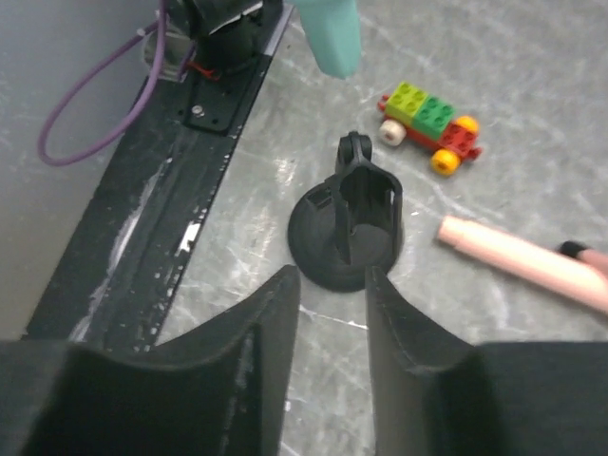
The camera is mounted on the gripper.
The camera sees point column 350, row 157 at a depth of 9 inches.
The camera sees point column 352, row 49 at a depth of 7 inches.
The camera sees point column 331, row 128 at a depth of 18 inches.
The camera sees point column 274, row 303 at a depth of 4 inches.
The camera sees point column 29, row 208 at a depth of 18 inches.
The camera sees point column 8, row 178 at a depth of 18 inches.
